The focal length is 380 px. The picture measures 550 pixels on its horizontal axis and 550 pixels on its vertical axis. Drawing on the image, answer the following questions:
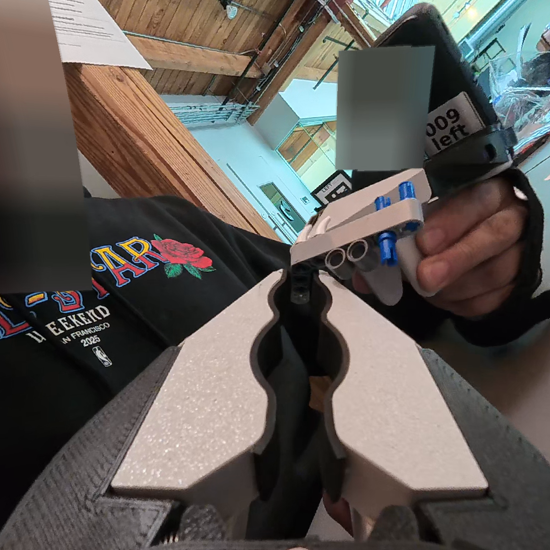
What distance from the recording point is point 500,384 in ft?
0.658

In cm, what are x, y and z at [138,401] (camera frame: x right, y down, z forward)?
(-2.8, 2.7, 7.9)

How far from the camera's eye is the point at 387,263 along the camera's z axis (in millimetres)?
114

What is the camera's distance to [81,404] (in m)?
0.238

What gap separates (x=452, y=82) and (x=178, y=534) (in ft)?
0.845

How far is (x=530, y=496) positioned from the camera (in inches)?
2.23

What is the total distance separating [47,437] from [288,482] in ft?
0.477

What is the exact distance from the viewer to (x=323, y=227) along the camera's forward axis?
0.506 feet

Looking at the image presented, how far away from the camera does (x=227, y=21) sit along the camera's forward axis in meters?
4.630

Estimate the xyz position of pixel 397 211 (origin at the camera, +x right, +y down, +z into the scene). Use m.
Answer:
(0.037, -0.018, 0.113)

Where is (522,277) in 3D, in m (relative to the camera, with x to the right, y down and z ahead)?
(0.137, 0.003, 0.202)

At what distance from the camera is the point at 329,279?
123 millimetres

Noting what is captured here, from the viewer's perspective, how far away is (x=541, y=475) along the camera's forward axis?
0.196ft

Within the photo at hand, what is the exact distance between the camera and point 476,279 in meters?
0.204
